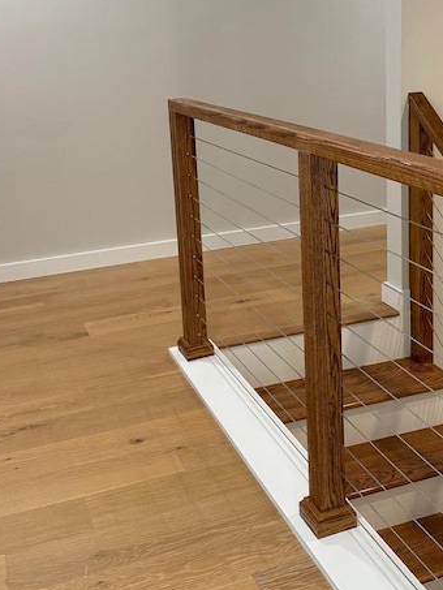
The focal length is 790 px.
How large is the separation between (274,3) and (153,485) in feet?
8.50

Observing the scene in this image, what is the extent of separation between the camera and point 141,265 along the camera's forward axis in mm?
3990

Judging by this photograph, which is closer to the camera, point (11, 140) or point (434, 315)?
point (434, 315)

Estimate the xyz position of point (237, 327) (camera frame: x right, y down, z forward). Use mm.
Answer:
(64, 119, 3066)

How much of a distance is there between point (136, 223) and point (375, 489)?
2009mm

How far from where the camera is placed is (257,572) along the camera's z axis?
181 centimetres

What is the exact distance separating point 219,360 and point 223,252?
1351 millimetres

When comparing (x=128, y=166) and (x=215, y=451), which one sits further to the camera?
(x=128, y=166)

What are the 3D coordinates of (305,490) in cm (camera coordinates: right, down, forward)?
(21, 47, 199)

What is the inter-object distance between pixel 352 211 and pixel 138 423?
2179mm

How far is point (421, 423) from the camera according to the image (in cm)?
287

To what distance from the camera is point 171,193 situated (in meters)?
3.94

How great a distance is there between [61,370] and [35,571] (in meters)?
1.08

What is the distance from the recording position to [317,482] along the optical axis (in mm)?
1836

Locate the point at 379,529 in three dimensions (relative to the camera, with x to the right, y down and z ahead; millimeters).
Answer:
(504, 734, 2600)

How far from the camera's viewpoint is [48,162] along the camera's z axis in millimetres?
3743

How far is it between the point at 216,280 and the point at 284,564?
2014 millimetres

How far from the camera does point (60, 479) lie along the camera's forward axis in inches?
87.3

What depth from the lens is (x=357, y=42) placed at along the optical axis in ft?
13.2

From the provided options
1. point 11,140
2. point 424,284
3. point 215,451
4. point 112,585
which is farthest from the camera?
point 11,140

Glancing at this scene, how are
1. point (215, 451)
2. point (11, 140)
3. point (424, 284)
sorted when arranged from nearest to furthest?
point (215, 451) → point (424, 284) → point (11, 140)

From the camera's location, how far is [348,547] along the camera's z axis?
70.8 inches

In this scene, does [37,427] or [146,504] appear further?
[37,427]
